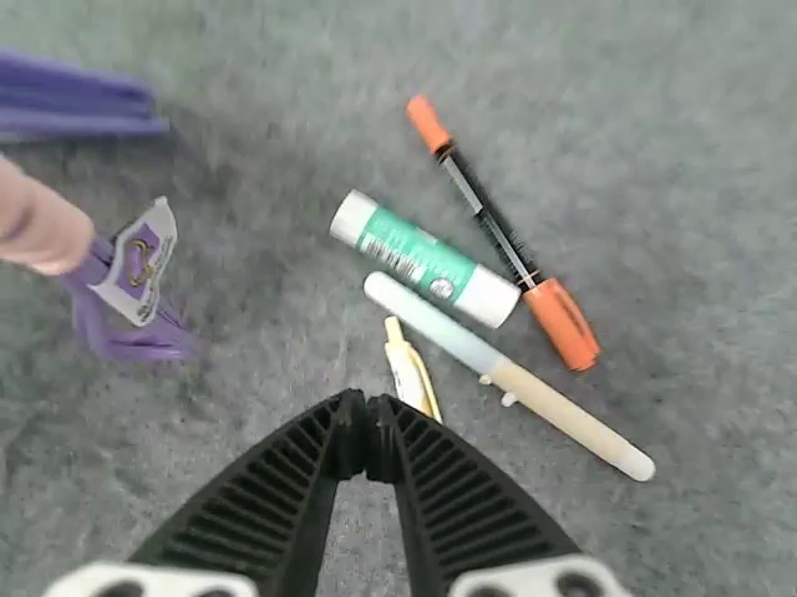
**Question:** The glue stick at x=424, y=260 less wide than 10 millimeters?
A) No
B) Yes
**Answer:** A)

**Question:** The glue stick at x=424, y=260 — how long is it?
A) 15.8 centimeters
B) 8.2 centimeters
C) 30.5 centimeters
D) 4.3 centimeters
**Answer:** B)

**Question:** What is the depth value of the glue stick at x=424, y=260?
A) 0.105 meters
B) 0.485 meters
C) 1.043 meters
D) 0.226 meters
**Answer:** D)

